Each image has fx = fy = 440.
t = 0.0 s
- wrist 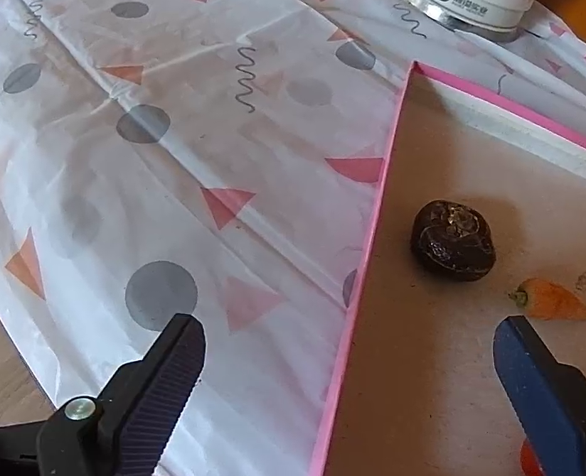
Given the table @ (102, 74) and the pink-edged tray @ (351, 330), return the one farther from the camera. table
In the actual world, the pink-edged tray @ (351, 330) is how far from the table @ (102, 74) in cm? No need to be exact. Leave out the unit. 21
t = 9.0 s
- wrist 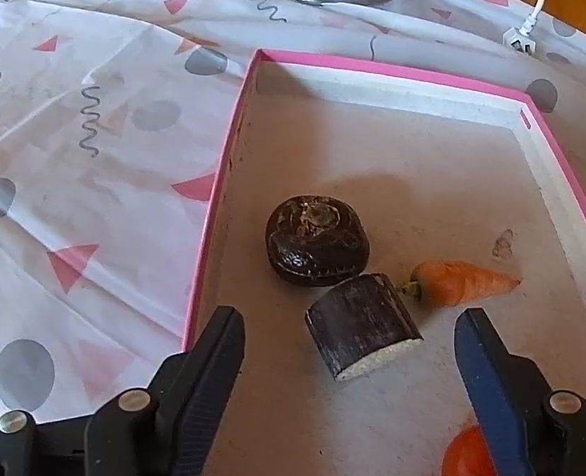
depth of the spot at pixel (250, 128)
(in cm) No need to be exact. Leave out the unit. 24
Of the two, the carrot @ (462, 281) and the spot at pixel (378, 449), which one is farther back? carrot @ (462, 281)
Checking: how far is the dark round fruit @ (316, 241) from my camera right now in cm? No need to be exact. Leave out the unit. 17
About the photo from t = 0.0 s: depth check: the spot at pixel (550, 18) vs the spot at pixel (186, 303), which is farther spot at pixel (550, 18)
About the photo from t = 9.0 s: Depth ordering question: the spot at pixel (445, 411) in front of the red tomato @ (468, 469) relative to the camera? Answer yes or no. No.
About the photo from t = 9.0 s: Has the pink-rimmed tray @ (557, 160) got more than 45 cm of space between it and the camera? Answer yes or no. No.
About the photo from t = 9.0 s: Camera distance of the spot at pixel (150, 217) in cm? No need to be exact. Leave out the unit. 20
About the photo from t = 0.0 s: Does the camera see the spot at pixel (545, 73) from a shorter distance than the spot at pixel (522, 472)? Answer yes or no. No.
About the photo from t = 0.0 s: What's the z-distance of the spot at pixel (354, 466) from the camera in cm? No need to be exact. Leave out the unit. 15
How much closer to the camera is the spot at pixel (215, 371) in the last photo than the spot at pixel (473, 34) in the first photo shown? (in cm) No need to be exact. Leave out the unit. 27
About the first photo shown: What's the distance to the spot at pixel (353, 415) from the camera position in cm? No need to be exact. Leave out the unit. 16
